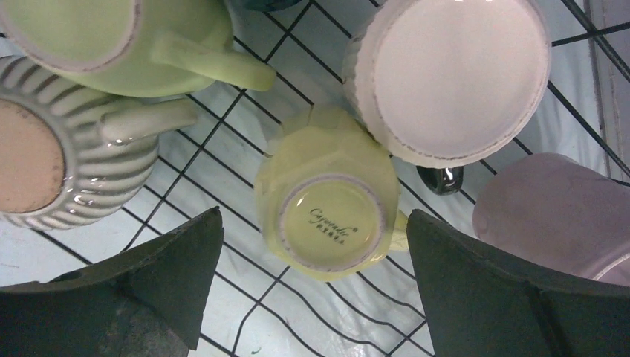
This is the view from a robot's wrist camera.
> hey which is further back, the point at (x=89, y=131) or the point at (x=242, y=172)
It would be the point at (x=242, y=172).
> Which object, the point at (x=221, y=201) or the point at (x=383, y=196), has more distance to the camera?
The point at (x=221, y=201), by depth.
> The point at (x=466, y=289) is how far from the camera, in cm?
The depth is 9.1 cm.
